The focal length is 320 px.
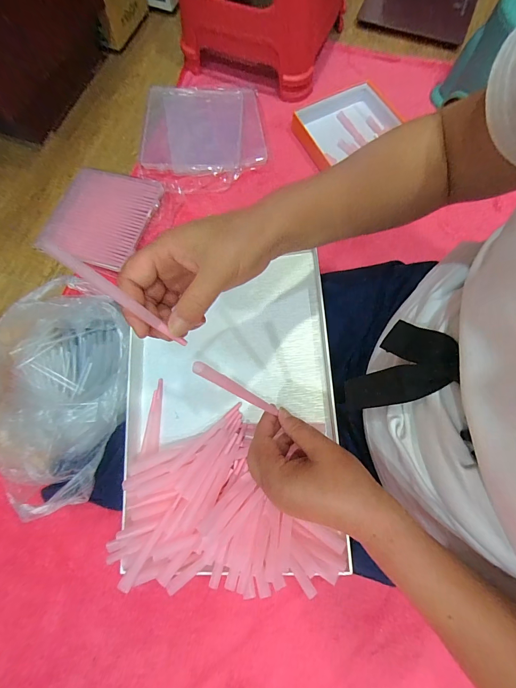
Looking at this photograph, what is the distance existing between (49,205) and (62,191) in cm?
4.0

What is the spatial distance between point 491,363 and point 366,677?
51.9 centimetres

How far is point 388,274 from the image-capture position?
0.413m

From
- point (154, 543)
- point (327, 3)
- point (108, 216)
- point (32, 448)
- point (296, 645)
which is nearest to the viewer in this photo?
point (154, 543)

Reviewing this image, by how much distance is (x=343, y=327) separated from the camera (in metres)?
0.386

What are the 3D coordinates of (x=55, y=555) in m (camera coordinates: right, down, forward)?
(-0.311, 0.326, 0.500)

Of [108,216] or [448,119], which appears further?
[108,216]

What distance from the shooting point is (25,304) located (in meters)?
0.417

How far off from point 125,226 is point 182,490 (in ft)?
1.683

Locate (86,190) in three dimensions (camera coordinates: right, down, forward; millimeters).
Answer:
(-350, -315, 665)

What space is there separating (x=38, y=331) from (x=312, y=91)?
0.755 m

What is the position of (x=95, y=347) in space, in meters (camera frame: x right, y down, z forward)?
(-0.234, 0.006, 0.467)

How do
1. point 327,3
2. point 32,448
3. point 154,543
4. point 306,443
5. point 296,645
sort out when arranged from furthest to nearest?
point 327,3
point 296,645
point 32,448
point 154,543
point 306,443

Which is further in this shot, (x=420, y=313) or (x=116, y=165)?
(x=116, y=165)

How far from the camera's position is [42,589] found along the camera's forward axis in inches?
19.21

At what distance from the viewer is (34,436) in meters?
0.401

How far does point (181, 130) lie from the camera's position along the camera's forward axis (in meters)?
0.692

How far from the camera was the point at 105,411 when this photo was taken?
1.290 feet

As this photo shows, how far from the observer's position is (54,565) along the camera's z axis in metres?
0.496

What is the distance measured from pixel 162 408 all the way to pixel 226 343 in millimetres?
119

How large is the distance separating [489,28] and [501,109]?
64.2 cm

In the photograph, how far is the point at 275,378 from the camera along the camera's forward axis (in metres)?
0.401
